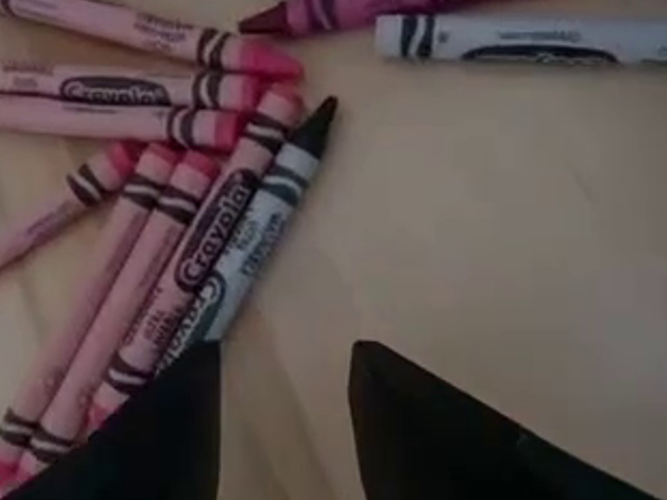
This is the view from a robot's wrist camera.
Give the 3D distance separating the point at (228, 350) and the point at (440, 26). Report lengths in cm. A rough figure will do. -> 8 cm.
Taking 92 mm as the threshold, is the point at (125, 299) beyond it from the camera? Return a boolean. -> True
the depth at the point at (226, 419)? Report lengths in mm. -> 147 mm.
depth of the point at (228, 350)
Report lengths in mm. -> 149 mm.
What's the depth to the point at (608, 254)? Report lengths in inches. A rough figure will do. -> 6 in.
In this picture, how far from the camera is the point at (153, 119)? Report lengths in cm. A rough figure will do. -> 16 cm.
